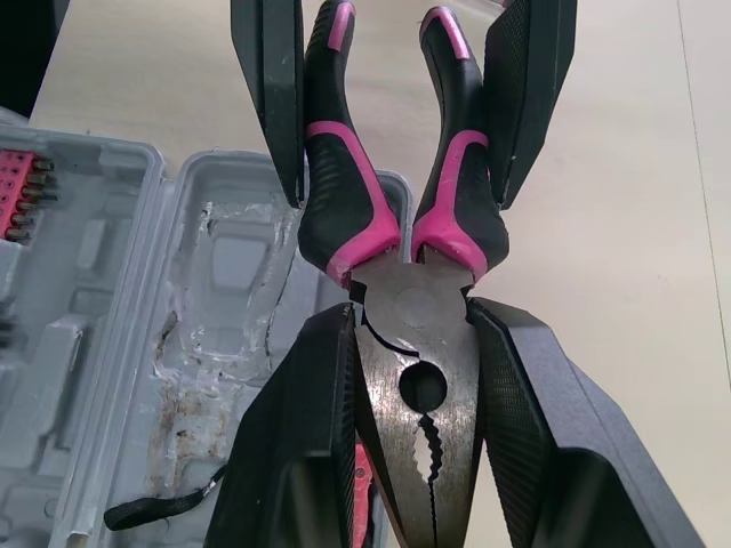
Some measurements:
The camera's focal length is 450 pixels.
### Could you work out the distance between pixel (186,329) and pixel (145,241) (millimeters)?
49

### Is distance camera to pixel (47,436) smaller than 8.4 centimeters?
no

